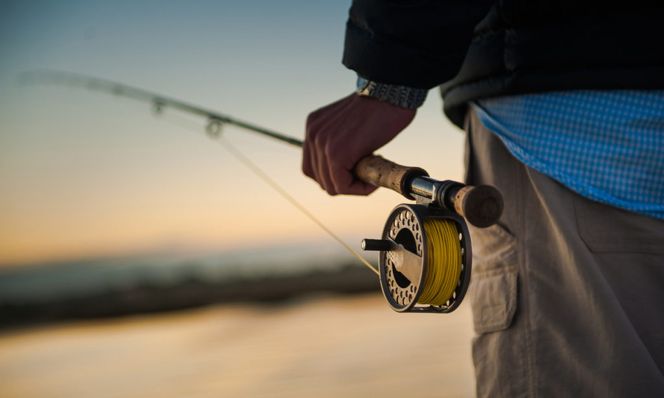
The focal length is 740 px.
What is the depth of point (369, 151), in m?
0.73
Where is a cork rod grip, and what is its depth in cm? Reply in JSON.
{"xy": [386, 173], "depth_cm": 71.4}
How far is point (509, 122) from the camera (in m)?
0.69
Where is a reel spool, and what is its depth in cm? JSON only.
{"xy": [423, 260], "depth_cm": 64.3}
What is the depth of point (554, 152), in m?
0.66
